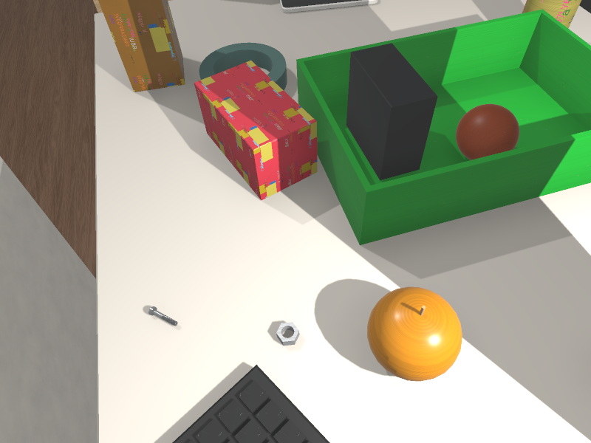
What's the camera's distance to the bolt located at <161, 315> in m? Number only. 0.374
Can you tell me which is farther away, the spot at <279, 115> or the nut located at <285, 328>? spot at <279, 115>
Report the depth value at the box located at <388, 110>. I need it in m. Number only. 0.393
I want the depth gap: how far behind the ball located at <487, 131> is the spot at <142, 21> in m? Number only. 0.083
What's the distance from my viewpoint to the spot at <537, 362> in m? Number only. 0.342
Depth estimate for the spot at <268, 117>, please. I need it in m. Number only. 0.426
Please tell me the depth of the spot at <522, 212> as seen from the camera. I need it in m. Number only. 0.432
